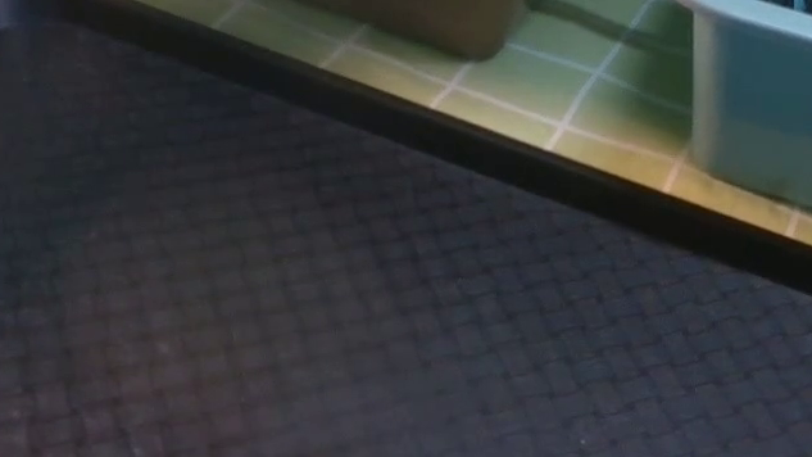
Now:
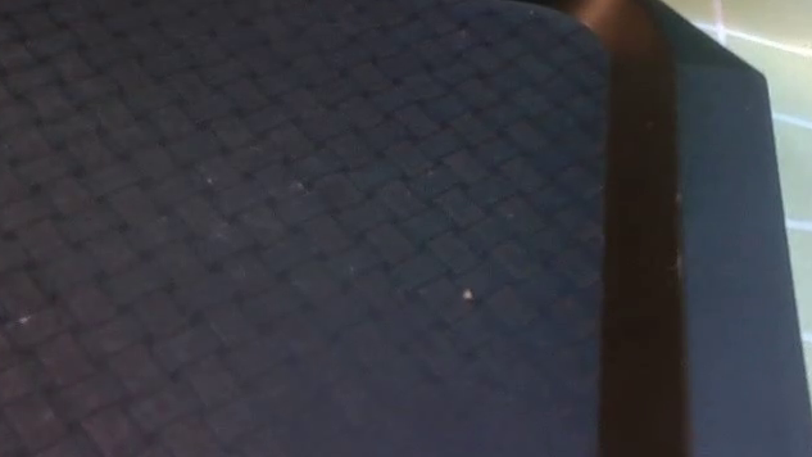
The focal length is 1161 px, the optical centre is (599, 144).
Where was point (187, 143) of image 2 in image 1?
[570, 402]
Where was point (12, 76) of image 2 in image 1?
[444, 310]
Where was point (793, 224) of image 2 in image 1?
out of view
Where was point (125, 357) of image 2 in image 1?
out of view
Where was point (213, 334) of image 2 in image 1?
out of view
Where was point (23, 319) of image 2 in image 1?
out of view
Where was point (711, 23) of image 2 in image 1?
out of view
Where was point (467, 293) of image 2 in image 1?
out of view
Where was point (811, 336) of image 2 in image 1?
out of view
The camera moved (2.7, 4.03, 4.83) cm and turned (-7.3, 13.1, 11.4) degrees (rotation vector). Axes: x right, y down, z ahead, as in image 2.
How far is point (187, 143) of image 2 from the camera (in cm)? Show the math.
Same point in image 1: (570, 402)
Lens distortion: small
Without the rotation = (570, 402) rotated by (7.3, -13.1, -11.4) degrees = (341, 283)
Shift in x = 341 - 187 = 154 px
Pixels from centre = 341 - 599 = -258 px
Depth = (focal length × move right - pixels from centre × move ahead) / shift = (1161 × 2.7 - (-258) × 4.83) / 154 = (3134.7 - (-1246.14)) / 154 = 4380.84 / 154 = 28.4 cm
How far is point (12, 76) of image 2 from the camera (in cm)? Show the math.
Same point in image 1: (444, 310)
Lens distortion: small
Without the rotation = (444, 310) rotated by (7.3, -13.1, -11.4) degrees = (189, 222)
Shift in x = 189 - 12 = 177 px
Pixels from centre = 189 - 599 = -410 px
Depth = (focal length × move right - pixels from centre × move ahead) / shift = (1161 × 2.7 - (-410) × 4.83) / 177 = (3134.7 - (-1980.3)) / 177 = 5115 / 177 = 28.9 cm
